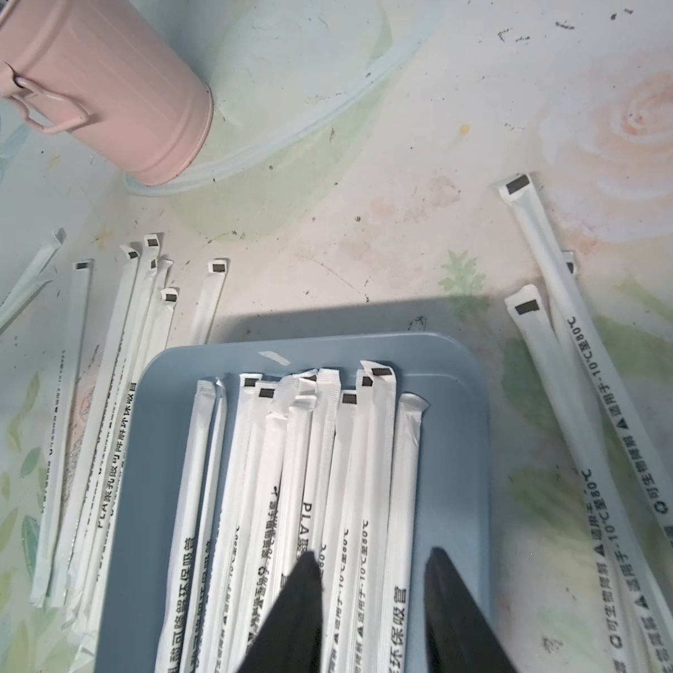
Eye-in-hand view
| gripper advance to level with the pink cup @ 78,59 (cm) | 20.3 |
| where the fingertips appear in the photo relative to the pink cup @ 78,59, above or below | below |
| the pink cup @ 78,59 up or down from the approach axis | up |
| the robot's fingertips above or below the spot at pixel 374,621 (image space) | above |
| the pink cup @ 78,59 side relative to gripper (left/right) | left |
